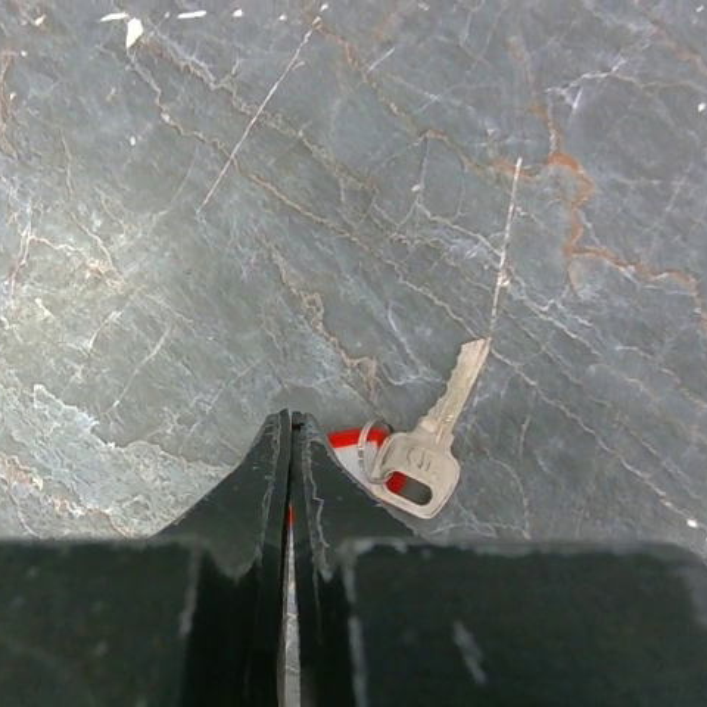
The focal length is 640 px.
Input: how far from the key are the gripper tips right now
[metres]
Output: 0.048 m
